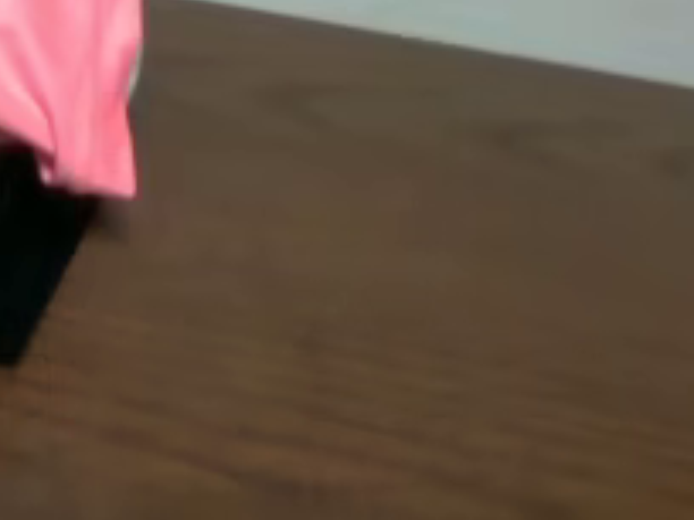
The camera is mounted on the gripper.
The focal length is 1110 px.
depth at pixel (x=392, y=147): 52.1 cm.
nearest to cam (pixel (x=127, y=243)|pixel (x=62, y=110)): Pixel (x=62, y=110).
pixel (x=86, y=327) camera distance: 37.2 cm.
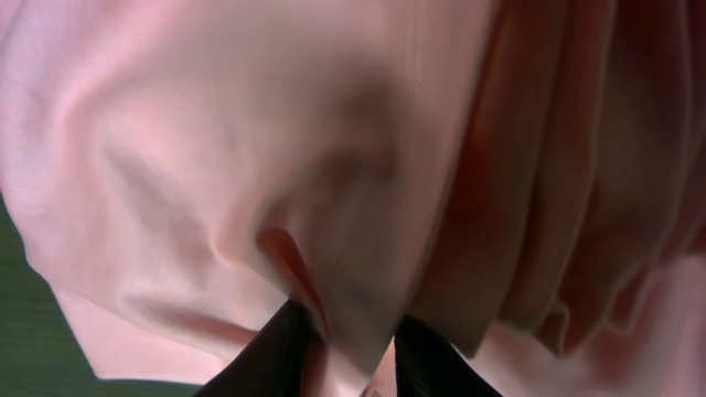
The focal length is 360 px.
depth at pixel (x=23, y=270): 17.3 cm.
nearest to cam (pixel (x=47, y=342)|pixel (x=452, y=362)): Pixel (x=452, y=362).
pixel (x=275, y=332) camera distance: 7.3 cm.
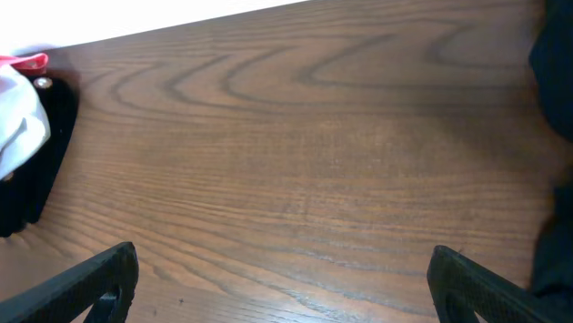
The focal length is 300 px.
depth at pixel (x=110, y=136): 43.0 cm.
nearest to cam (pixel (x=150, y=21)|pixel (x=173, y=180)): Pixel (x=173, y=180).
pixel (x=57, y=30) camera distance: 48.8 cm.
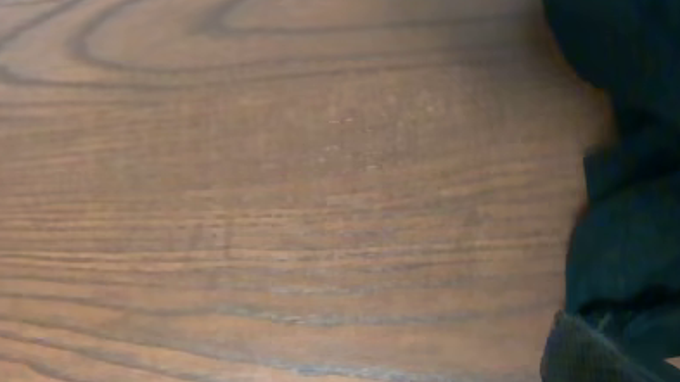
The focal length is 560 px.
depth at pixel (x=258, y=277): 33.1 cm.
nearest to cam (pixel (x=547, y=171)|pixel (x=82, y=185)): Pixel (x=547, y=171).
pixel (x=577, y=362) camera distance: 9.4 cm.
